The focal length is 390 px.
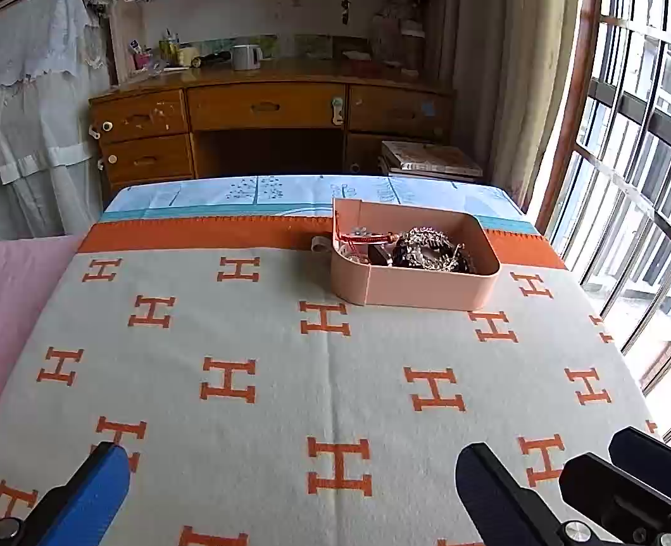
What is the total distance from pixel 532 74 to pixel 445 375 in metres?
0.730

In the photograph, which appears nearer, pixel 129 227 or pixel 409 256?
pixel 409 256

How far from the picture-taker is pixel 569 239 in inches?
37.90

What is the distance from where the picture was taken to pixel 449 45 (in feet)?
3.816

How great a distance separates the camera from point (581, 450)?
0.269 metres

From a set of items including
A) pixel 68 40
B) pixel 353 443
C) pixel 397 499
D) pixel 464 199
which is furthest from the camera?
pixel 68 40

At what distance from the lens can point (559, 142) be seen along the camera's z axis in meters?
0.918

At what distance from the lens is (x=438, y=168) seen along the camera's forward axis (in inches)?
38.83

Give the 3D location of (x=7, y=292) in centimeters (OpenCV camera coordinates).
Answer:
(-62.1, 1.0, 55.1)

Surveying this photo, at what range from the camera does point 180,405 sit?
0.928 ft

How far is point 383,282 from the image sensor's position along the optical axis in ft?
1.226

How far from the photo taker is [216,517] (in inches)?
8.46

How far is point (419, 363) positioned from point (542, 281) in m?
0.235

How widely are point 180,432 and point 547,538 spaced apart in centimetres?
27.2

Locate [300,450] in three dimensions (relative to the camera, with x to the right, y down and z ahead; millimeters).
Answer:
(-24, 129, 263)

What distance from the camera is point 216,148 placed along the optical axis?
1374 millimetres

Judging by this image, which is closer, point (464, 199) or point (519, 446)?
point (519, 446)

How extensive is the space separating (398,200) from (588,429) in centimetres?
41.0

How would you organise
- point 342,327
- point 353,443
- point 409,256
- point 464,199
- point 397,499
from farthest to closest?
point 464,199
point 409,256
point 342,327
point 353,443
point 397,499

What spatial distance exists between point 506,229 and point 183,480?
52.6 centimetres

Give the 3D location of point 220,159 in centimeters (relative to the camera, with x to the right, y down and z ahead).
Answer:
(-43.0, -45.2, 142.4)

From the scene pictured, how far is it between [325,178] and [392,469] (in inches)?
18.94

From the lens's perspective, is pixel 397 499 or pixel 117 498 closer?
pixel 117 498
